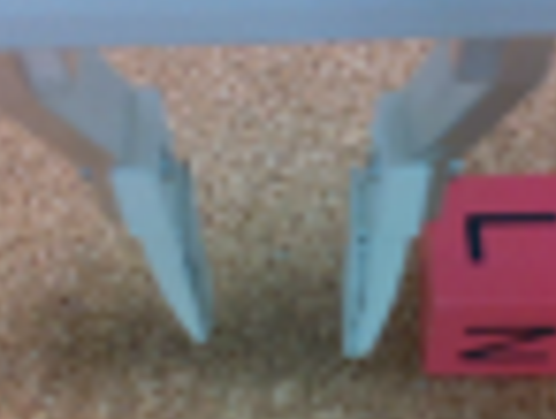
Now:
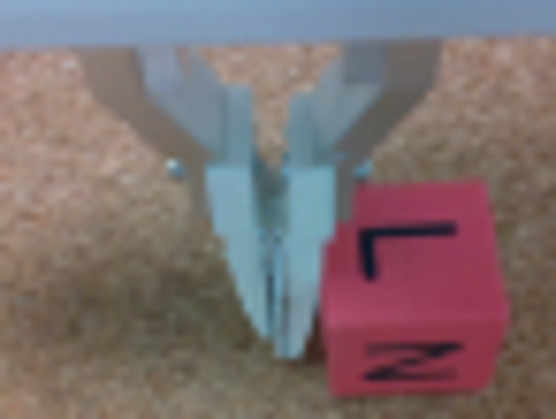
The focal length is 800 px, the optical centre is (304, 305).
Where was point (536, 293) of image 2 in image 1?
out of view
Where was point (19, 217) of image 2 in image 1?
[271, 180]
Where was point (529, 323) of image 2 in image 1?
out of view
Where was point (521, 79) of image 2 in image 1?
out of view
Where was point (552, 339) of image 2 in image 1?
out of view
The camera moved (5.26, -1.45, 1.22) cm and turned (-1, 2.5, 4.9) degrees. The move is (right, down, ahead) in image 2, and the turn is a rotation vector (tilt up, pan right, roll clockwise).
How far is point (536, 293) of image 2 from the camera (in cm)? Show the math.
Same point in image 1: out of view, so can't triangulate
Depth by eye ≈ 19.2 cm
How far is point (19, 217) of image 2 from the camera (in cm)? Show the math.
Same point in image 1: (271, 180)
Lens distortion: small
With the camera's turn undone = (271, 180) rotated by (1, -2.5, -4.9) degrees = (225, 170)
Shift in x = 225 - 19 = 206 px
Pixels from centre = 225 - 304 = -79 px
Depth = (focal length · move right - pixels from centre · move ahead) / shift = (800 · 5.26 - (-79) · 1.22) / 206 = (4208 - (-96.38)) / 206 = 4304.38 / 206 = 20.9 cm
